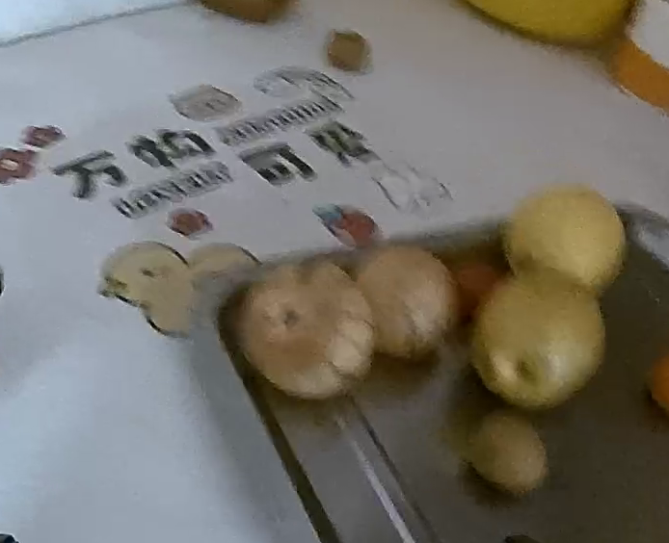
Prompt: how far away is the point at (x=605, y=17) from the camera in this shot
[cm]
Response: 55.6cm.

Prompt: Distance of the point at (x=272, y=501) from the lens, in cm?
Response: 24.4cm.

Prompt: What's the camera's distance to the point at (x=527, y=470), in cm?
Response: 24.8cm.

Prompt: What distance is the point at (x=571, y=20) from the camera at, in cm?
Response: 55.6cm.

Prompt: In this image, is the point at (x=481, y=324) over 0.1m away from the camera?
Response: Yes.

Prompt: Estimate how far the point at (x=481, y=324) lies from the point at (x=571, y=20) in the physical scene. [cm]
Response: 38.6cm.

